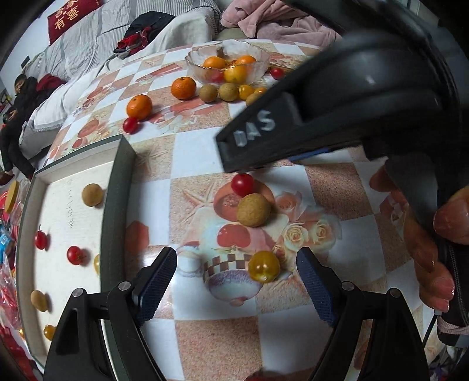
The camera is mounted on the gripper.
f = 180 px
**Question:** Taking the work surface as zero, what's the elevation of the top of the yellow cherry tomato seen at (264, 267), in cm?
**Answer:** Its top is 1.9 cm up.

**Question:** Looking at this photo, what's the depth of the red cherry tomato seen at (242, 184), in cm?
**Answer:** That's 14.4 cm.

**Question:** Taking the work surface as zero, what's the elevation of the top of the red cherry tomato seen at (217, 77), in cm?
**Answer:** It reaches 3.9 cm.

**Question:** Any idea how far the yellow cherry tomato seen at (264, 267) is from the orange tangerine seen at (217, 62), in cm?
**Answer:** I'd say 28.7 cm.

